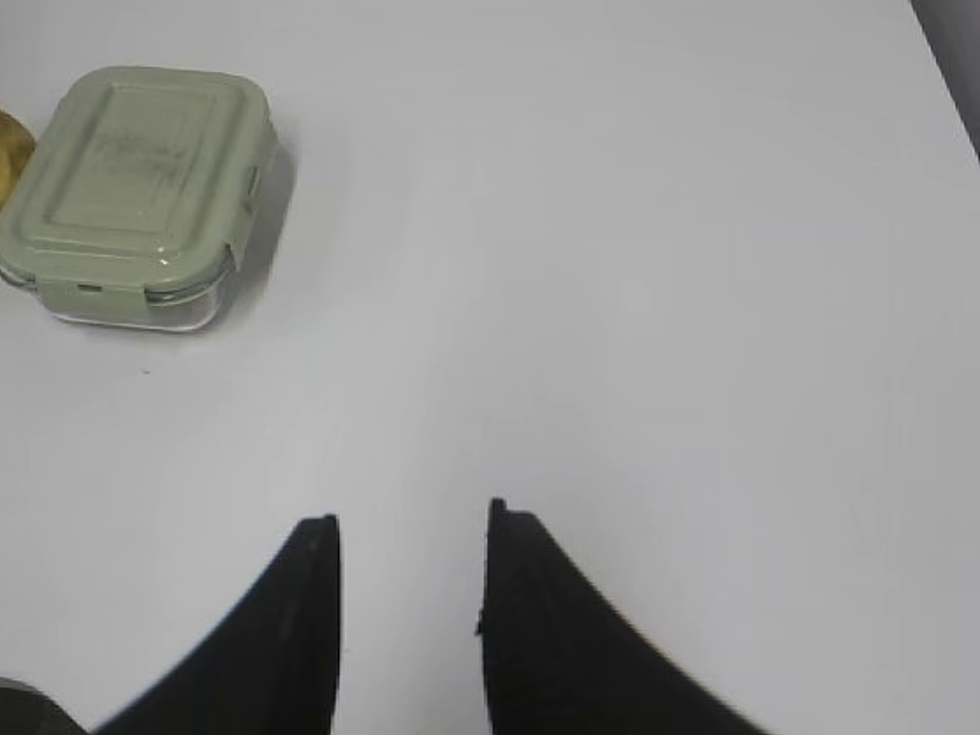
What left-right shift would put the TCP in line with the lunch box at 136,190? Left by 0.117 metres.
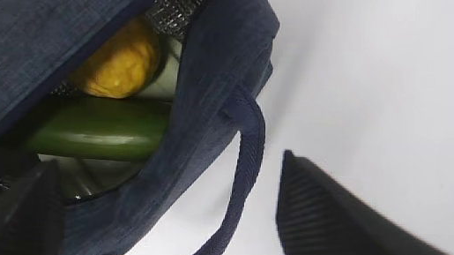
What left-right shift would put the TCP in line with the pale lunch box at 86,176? Left by 0.054 metres.
